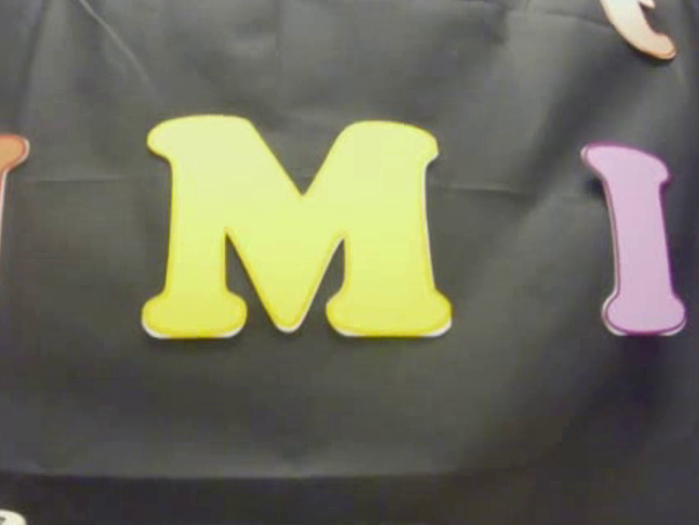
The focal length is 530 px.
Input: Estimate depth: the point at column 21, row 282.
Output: That's 20.5 inches.
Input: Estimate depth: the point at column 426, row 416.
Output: That's 22.6 inches.
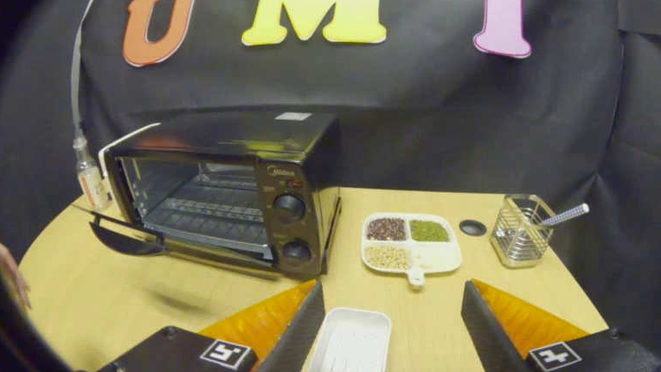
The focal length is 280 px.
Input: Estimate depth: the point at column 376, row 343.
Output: That's 10.1 inches.
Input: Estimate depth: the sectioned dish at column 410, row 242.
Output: That's 16.5 inches.
